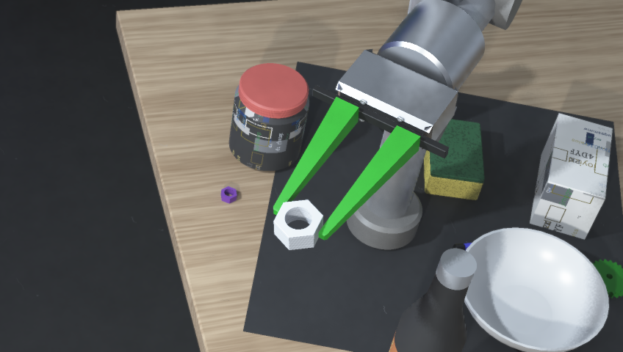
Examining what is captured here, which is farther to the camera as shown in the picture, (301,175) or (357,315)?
(357,315)

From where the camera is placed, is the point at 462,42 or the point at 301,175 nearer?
the point at 301,175

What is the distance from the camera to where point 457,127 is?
4.277 feet

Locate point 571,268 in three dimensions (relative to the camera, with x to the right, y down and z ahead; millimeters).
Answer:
(278, 98, 1191)

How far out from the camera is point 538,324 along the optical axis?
1.163 m

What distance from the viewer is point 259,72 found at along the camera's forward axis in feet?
4.019

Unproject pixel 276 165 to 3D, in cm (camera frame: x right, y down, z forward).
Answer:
(-3.9, -1.2, 125.0)

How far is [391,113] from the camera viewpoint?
0.884 metres

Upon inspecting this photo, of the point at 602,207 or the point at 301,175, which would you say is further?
the point at 602,207

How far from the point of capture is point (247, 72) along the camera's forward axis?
1.222 metres

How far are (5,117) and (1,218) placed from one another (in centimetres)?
29.7

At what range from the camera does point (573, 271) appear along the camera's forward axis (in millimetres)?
1190

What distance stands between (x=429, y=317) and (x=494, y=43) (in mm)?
634

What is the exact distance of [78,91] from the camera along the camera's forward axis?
259.5 centimetres

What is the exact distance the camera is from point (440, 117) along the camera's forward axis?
0.880m

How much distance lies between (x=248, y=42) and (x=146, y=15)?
0.135 m

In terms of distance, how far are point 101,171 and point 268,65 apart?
1.275 meters
